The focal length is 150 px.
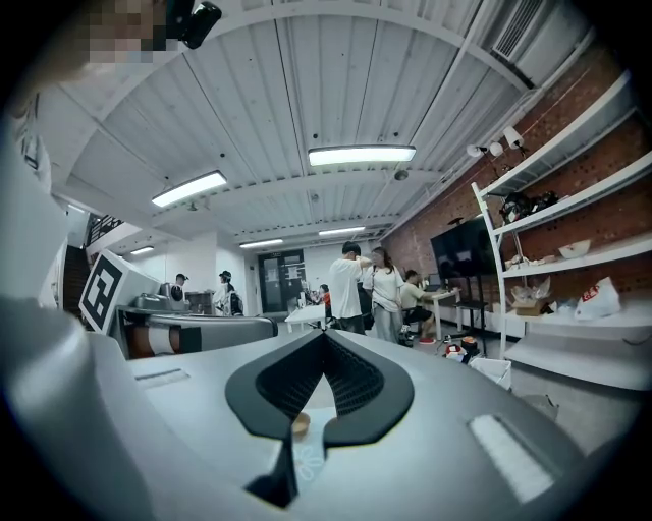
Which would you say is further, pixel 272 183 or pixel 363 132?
pixel 272 183

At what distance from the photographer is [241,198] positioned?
2.186 metres

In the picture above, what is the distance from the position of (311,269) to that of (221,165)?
11.017 ft

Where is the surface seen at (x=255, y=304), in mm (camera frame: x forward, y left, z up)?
(4473, 2240, -1496)

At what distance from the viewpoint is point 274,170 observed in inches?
78.68

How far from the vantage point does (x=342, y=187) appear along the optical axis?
269.5 cm

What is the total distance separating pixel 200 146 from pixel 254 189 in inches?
40.41

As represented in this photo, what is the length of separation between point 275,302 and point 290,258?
1.409 metres

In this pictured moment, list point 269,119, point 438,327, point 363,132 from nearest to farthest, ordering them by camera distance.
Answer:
point 269,119 → point 363,132 → point 438,327

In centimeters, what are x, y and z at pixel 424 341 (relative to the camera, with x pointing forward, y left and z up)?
(205.5, -156.5, -135.5)

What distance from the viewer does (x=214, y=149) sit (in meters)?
1.367

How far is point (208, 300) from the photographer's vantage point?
3.038 m

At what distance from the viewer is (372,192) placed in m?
2.969

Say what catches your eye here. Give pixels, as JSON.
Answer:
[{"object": "brown bowl", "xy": [301, 424]}]

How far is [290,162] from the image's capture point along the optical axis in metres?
1.899

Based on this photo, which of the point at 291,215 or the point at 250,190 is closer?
the point at 250,190

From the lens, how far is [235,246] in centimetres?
419.2

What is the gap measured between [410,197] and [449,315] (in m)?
2.704
